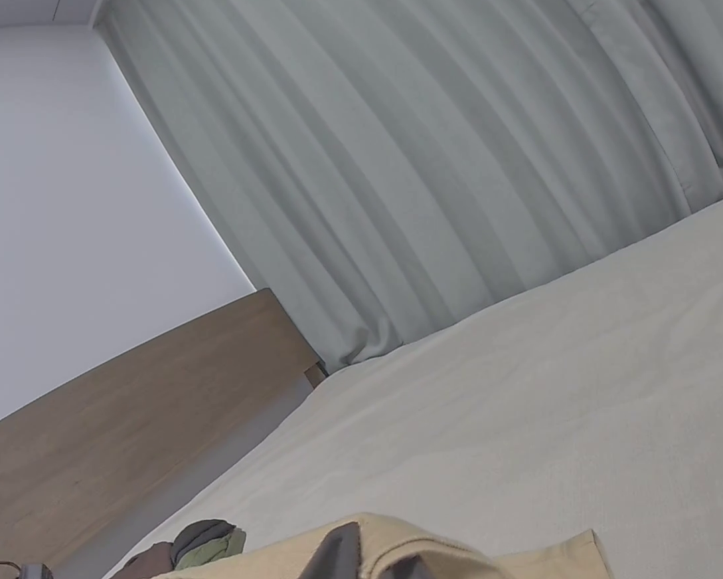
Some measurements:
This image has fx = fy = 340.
### Has pixel (x=394, y=181) got more than 200 cm of space between it and the camera?
A: No B: Yes
A: No

### Could you estimate how far pixel (x=132, y=112) is from the camera?
A: 86.5 cm B: 146.8 cm
B: 146.8 cm

### I want to know how far pixel (x=637, y=140) is from the camera.
A: 42.0 cm B: 71.9 cm
B: 71.9 cm

### how far away is pixel (x=375, y=176) from the camera in this shot
A: 108.1 cm B: 53.8 cm
A: 108.1 cm

### From the camera, how far is pixel (x=269, y=400)?
A: 119.1 cm B: 219.8 cm
A: 119.1 cm

